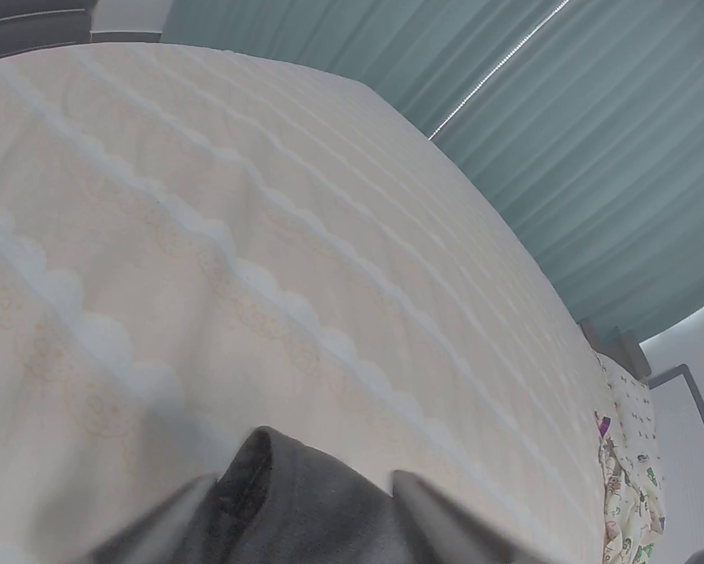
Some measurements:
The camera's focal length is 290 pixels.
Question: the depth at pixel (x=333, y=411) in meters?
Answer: 0.127 m from the camera.

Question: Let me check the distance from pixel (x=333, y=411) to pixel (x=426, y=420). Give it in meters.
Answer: My estimate is 0.072 m.

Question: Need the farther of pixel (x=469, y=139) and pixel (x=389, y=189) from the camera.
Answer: Pixel (x=469, y=139).

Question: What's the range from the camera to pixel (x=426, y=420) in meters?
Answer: About 0.166 m from the camera.

